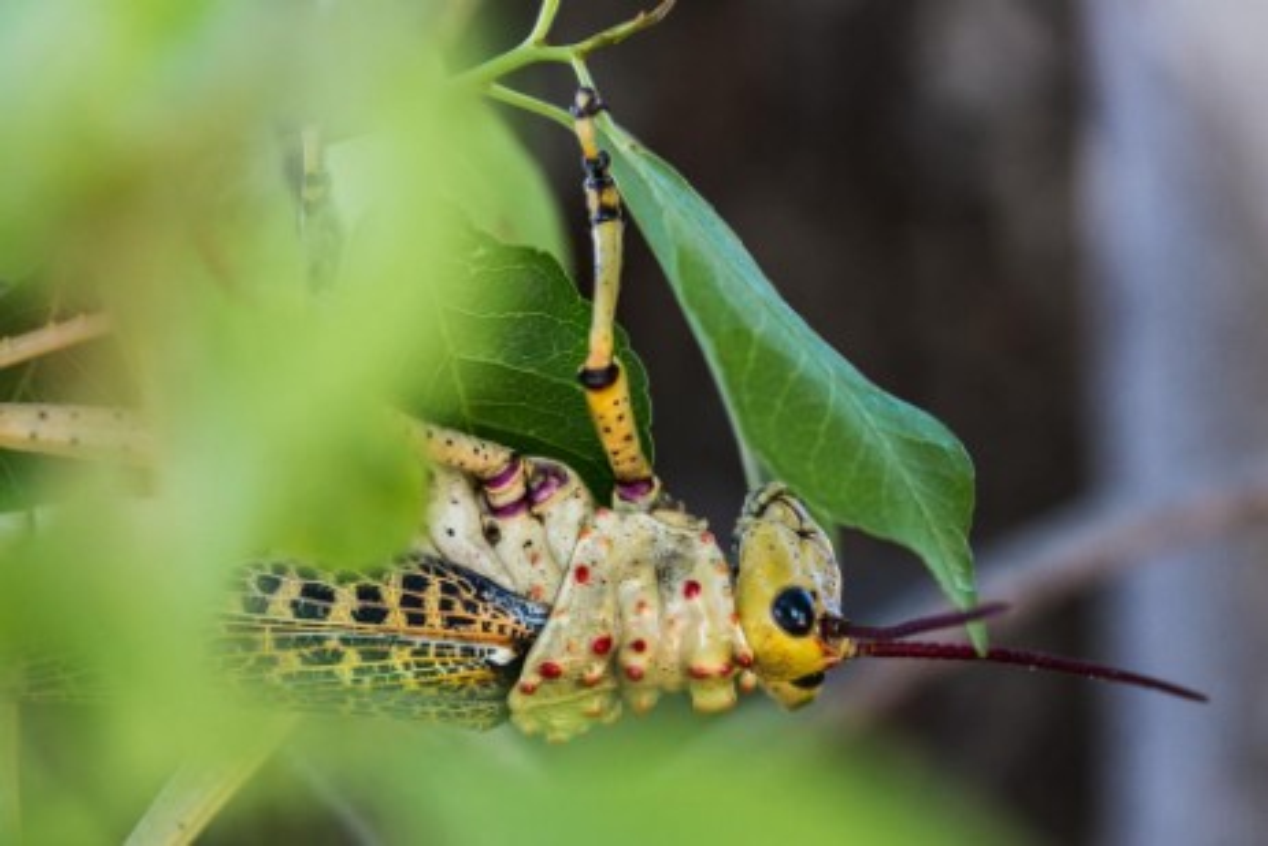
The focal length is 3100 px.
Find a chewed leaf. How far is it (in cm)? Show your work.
Pixel: (801, 384)
Edge pixels: (603, 121), (970, 603)
Span in pixels = sqrt((970 - 603)**2 + (603 - 121)**2) = 606 px
Physical span ~ 3.4 cm
Distance from the camera = focal length * physical span / span in pixels = 3100 * 3.4 / 606 = 17.4 cm
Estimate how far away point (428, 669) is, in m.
0.212
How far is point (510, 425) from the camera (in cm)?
20.0
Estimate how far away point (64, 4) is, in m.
0.114
